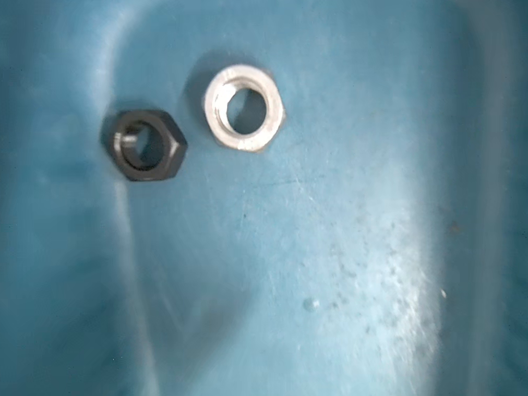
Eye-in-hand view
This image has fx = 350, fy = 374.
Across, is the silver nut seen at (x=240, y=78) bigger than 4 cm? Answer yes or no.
no

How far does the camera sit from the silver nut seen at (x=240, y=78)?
Approximately 10.6 cm.

